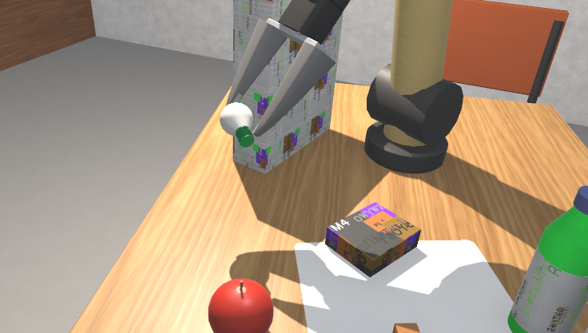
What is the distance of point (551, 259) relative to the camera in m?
0.433

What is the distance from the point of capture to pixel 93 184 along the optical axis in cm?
202.7

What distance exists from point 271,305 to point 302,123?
372mm

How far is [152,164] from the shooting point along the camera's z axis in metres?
2.188

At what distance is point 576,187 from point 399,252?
0.357 metres

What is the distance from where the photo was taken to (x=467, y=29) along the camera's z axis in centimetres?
162.1

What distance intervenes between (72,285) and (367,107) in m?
1.226

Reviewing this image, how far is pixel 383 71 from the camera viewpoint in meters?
0.743

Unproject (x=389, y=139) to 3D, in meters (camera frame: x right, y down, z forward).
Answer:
(0.149, -0.043, 0.761)

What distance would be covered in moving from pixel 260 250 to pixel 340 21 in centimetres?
39.2

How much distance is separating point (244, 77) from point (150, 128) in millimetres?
2068

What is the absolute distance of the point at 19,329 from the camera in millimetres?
1379

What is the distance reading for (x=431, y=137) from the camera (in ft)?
2.373

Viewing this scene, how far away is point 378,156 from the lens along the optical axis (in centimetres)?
75.1

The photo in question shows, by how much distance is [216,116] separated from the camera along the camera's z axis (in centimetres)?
87.0

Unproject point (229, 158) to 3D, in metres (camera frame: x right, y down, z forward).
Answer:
(-0.100, -0.012, 0.747)

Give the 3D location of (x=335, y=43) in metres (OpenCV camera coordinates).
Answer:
(0.065, -0.195, 0.766)

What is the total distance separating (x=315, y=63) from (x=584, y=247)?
28.8cm
